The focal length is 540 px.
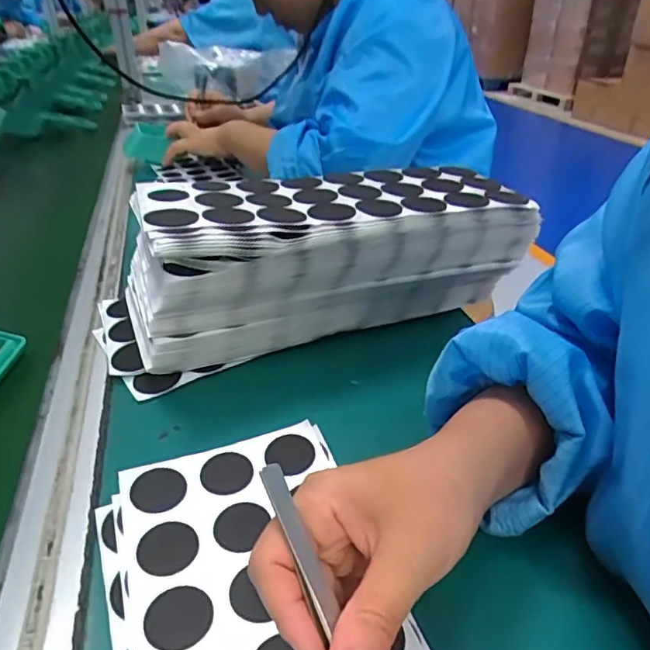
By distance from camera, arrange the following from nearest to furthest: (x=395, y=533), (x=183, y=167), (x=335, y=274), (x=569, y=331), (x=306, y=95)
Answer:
(x=395, y=533) → (x=569, y=331) → (x=335, y=274) → (x=306, y=95) → (x=183, y=167)

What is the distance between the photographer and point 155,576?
256 millimetres

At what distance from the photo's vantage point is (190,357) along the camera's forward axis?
389mm

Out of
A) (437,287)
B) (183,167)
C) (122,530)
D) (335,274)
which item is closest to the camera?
(122,530)

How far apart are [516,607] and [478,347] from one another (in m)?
0.121

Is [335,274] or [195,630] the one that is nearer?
[195,630]

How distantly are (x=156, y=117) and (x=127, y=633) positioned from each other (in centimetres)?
119.3

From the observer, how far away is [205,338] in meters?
0.383

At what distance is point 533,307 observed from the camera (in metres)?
0.354

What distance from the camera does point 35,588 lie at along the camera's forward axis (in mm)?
257

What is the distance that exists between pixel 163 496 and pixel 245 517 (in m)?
0.047

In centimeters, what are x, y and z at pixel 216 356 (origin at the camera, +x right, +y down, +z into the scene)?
(-8.0, 2.3, 39.8)

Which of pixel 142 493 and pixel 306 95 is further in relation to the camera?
pixel 306 95

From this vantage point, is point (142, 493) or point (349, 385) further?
point (349, 385)

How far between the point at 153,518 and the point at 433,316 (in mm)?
286

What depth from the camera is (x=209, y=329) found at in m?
0.380

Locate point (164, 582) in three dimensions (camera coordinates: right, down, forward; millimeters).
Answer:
(-75, 120, 253)

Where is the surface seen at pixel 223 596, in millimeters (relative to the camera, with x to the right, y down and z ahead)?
(-47, 125, 249)

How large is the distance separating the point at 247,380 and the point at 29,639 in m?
0.203

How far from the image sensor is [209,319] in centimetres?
37.5

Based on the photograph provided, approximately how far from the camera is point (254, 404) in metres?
0.369

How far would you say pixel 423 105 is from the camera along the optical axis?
2.295 ft

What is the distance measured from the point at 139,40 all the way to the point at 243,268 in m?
1.592
